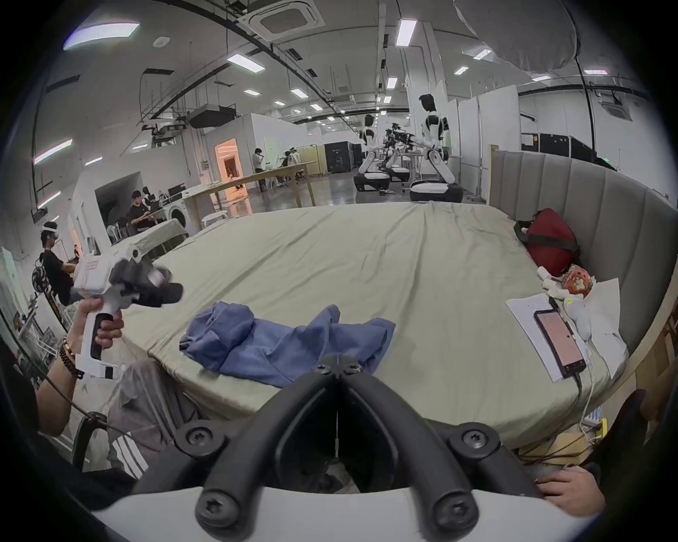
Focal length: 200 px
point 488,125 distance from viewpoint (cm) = 183
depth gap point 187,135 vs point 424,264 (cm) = 439
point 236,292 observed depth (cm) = 49
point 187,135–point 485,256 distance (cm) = 908
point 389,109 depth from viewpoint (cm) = 570
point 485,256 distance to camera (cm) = 50
